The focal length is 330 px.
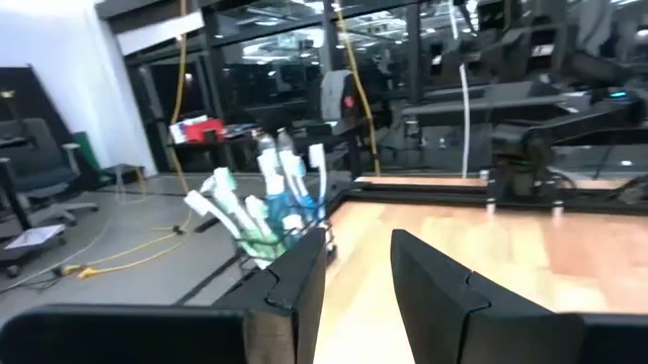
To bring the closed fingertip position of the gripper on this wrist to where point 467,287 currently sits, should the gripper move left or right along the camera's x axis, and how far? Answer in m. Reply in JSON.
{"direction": "right", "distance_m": 0.018}

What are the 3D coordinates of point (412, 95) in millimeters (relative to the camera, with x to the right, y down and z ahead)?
(292, -307, 1115)

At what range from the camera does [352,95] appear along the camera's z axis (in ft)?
10.137

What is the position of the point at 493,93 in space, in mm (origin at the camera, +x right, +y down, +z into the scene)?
(543, -299, 1060)

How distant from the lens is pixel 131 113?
4.701 meters

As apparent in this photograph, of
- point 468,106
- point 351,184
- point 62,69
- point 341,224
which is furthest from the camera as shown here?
point 62,69

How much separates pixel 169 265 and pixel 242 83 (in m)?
2.488

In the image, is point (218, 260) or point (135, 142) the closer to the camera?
point (218, 260)

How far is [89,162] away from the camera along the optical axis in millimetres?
4498

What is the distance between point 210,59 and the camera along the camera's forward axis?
401.1 cm

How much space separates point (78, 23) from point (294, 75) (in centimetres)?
303.9

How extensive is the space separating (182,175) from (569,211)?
4.855 meters

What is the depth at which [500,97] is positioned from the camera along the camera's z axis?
1.006 metres

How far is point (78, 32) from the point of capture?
13.989 ft

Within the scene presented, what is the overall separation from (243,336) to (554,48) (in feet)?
1.797

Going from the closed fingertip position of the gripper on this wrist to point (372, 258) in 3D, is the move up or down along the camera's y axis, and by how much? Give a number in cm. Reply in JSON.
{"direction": "down", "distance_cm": 9.8}

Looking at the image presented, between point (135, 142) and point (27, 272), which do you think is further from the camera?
point (135, 142)

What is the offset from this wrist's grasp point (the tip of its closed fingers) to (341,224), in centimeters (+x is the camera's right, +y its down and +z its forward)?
(1.9, 6.1, 54.8)

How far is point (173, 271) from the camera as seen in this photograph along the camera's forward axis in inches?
87.89

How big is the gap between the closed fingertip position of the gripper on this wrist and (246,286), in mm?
50

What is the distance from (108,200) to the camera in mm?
3979

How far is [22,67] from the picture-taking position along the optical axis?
13.416 ft

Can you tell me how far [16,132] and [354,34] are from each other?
124.73 inches

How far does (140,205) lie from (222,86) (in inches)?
68.10

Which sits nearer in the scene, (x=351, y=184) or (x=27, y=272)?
(x=351, y=184)

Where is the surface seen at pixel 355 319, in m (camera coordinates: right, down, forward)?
(0.035, 0.163, 0.399)

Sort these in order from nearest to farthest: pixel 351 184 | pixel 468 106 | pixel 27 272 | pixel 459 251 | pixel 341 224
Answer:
1. pixel 459 251
2. pixel 341 224
3. pixel 351 184
4. pixel 468 106
5. pixel 27 272
